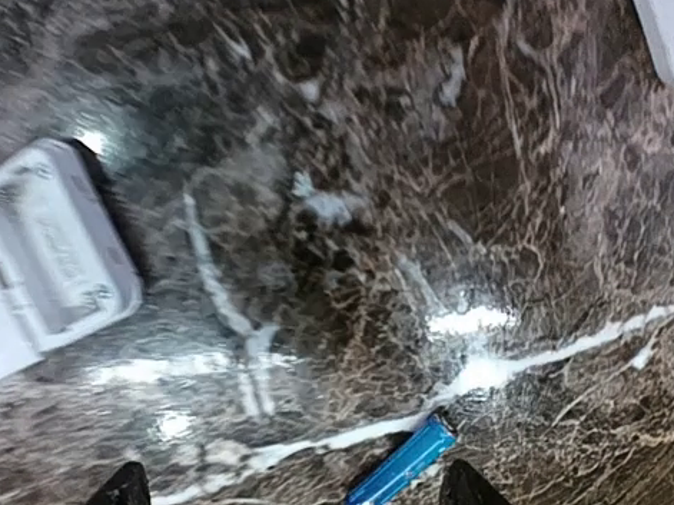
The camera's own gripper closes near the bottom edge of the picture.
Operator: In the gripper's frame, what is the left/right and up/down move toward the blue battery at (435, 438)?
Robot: In the gripper's own frame, pointing the fingers straight at the blue battery at (435, 438) calls for a shift of 4.1 centimeters to the right and 2.2 centimeters down.
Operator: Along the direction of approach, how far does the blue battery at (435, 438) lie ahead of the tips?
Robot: Measured along the approach axis, the fingertips are short of the blue battery at (435, 438) by 3.2 centimeters.
